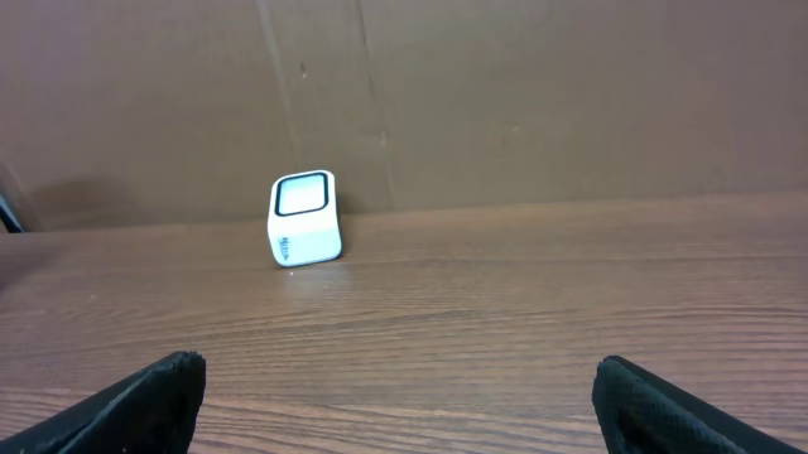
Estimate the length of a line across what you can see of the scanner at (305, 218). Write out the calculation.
Real size ≈ 8.7 cm
Opposite edges: (268, 223), (338, 214)
Size in the image = sqrt((338 - 268)^2 + (223 - 214)^2) = 71 px
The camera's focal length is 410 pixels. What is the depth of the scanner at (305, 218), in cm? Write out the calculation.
Distance = focal length * real size / size in the image = 410 * 8.7 / 71 = 50.2 cm
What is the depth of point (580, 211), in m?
0.557
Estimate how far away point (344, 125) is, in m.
0.609
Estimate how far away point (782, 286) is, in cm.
36.9
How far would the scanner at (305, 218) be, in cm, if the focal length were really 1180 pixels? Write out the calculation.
Distance = focal length * real size / size in the image = 1180 * 8.7 / 71 = 144.6 cm
